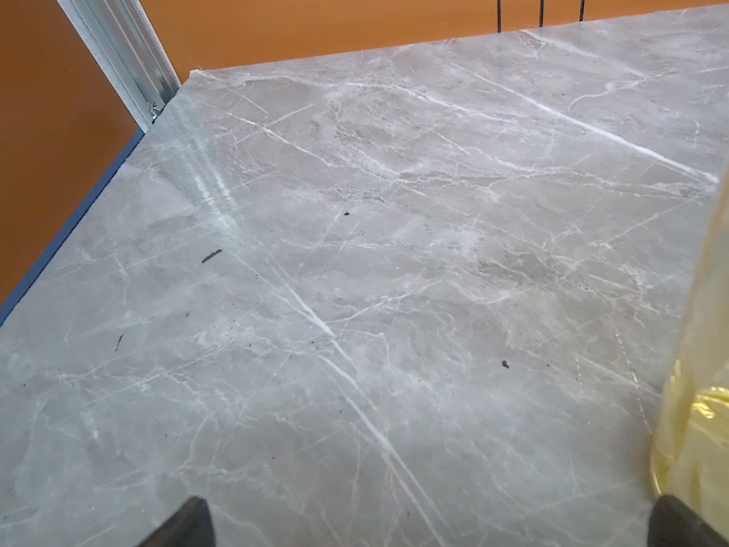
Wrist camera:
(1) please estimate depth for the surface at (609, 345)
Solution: 17.1 centimeters from the camera.
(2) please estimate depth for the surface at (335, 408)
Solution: 18.8 centimeters from the camera.
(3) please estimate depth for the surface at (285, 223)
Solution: 27.1 centimeters from the camera.
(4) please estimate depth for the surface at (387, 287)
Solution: 22.1 centimeters from the camera.
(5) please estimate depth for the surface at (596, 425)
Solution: 15.4 centimeters from the camera.
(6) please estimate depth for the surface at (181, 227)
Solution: 29.2 centimeters from the camera.
